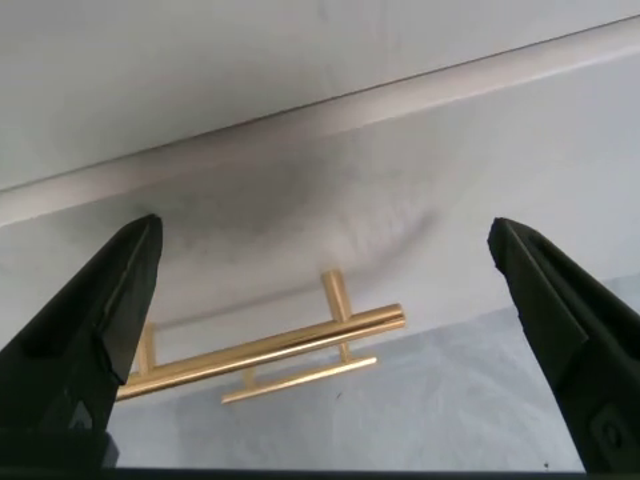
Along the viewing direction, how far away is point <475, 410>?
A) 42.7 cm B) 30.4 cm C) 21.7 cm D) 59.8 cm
D)
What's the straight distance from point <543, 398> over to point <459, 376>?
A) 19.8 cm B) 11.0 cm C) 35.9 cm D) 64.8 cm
B)
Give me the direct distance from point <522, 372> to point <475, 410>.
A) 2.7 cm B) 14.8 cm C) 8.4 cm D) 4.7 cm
C)
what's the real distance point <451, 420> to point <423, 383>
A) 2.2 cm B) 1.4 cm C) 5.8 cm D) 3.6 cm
C)
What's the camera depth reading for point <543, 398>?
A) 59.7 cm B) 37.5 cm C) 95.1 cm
A)
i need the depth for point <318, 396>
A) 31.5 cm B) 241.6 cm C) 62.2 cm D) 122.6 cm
C)
